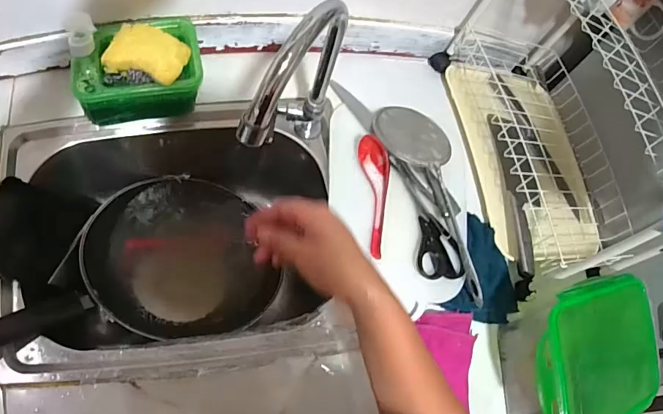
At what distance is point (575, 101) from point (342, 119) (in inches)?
17.24

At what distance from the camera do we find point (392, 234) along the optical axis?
1.861ft

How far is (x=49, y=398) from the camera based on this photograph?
37.8 centimetres

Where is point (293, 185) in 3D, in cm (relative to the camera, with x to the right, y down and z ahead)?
(-5.6, -3.1, 65.7)

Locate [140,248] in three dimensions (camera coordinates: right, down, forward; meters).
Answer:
(-0.295, 0.062, 0.650)

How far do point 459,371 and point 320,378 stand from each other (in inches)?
7.16

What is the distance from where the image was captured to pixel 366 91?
3.799ft

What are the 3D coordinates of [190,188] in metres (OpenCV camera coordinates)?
(-0.246, -0.034, 0.765)

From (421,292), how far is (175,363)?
1.014 feet

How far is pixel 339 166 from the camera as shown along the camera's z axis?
597 millimetres

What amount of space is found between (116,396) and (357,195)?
0.379 metres

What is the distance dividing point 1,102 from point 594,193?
92.8 cm

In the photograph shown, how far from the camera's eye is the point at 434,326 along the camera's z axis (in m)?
0.545

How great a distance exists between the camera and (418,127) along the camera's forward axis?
2.038ft

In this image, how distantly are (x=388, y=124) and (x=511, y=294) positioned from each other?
11.56 inches

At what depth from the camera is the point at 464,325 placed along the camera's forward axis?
56.0 cm

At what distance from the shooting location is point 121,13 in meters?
0.500

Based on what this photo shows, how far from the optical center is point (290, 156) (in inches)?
25.02
